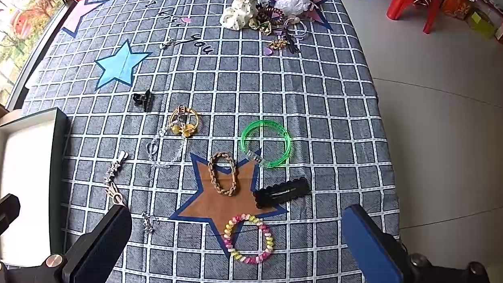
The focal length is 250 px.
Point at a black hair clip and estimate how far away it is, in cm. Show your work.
Position in the image: (283, 192)
Opposite edges: (255, 201), (310, 184)
Size in pixels = √((310 - 255)² + (201 - 184)²) = 58 px
Physical size ≈ 8.6 cm
Depth = focal length · physical size / size in pixels = 250 · 8.6 / 58 = 37.1 cm
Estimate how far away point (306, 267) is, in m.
0.308
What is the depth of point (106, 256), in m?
0.083
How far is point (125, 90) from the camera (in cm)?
43.4
